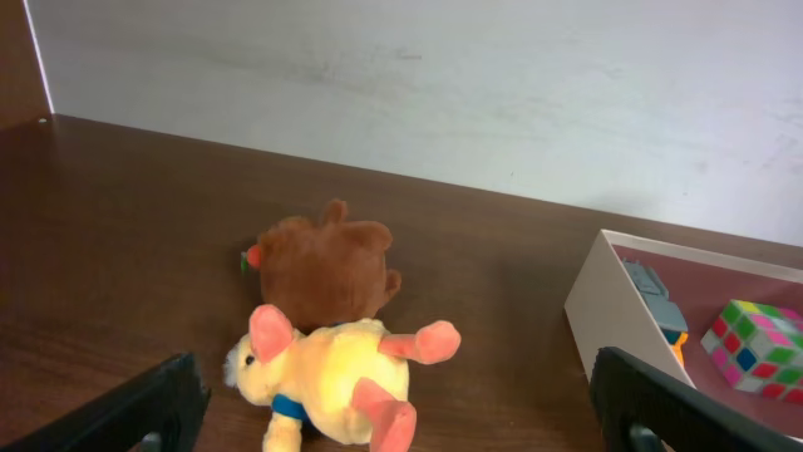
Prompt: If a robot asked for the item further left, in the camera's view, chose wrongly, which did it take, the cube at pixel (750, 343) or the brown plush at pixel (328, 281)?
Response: the cube

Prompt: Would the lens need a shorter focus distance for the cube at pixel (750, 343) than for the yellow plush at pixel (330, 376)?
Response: no

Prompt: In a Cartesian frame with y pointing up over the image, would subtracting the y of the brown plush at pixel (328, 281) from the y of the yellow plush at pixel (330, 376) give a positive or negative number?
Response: negative

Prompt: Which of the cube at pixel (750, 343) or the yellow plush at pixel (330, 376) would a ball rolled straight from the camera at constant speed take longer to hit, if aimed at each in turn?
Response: the cube

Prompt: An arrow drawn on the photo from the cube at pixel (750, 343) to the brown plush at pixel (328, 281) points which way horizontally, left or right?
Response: left

